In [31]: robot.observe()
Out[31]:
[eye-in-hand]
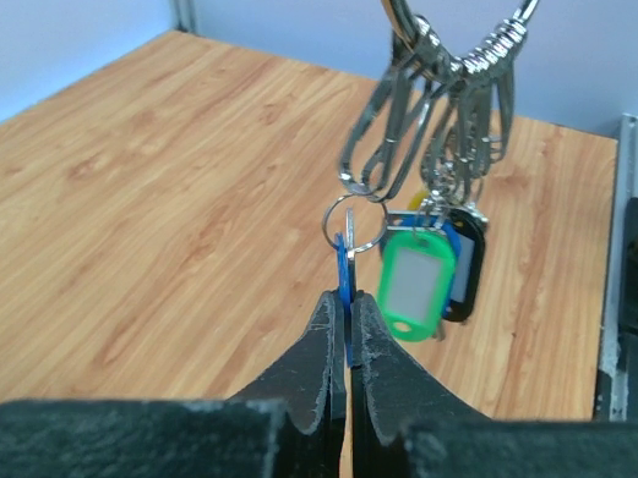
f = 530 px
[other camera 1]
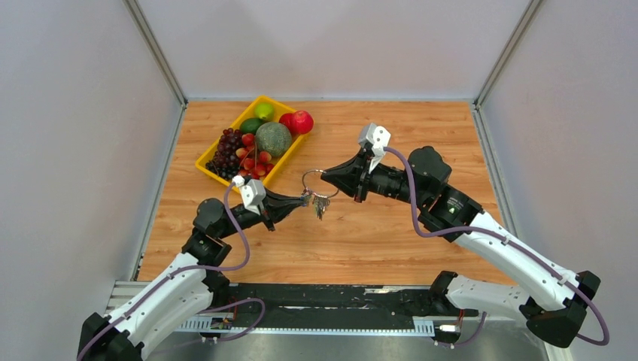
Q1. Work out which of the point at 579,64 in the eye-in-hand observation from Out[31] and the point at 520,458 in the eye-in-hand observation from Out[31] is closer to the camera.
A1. point at 520,458 in the eye-in-hand observation from Out[31]

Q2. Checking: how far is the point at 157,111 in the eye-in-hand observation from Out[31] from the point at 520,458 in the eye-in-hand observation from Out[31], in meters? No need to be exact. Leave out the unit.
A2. 0.72

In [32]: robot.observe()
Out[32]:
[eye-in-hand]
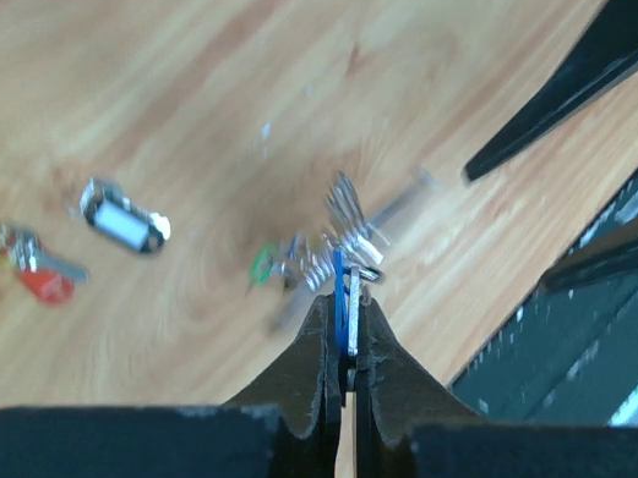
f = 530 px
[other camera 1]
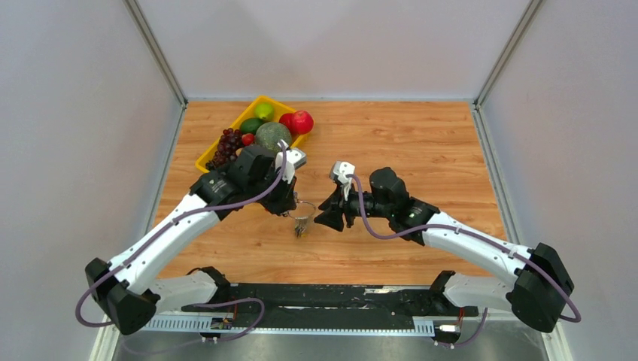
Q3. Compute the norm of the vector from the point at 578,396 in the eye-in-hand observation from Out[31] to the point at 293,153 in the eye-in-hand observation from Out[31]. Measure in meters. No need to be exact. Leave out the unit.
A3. 0.40

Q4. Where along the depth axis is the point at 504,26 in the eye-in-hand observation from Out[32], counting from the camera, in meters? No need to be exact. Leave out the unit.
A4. 0.36

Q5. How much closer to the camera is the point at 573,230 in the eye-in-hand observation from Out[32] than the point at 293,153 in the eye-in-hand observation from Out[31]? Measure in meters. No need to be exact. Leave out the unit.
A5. 0.26

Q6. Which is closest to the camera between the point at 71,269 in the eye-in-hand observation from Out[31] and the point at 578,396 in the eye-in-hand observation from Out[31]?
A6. point at 578,396 in the eye-in-hand observation from Out[31]

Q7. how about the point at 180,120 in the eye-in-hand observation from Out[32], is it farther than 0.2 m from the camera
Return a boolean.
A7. true

